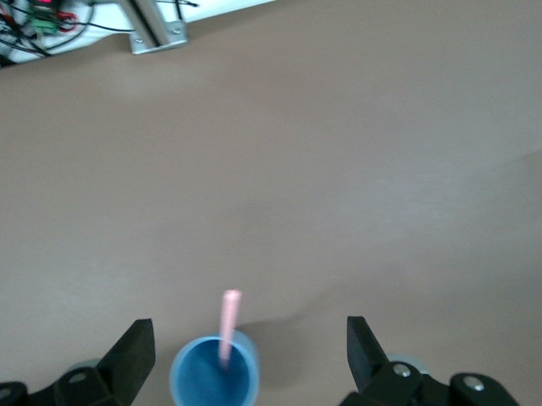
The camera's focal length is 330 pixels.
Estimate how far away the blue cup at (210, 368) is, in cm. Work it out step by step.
Actual size ≈ 8.6 cm
Edges: (171, 368), (258, 368)
Size in the image = 258 - 171 = 87 px
Depth = focal length * actual size / size in the image = 330 * 8.6 / 87 = 32.6 cm
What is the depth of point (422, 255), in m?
0.41
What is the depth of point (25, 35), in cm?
48.8
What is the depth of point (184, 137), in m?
0.46
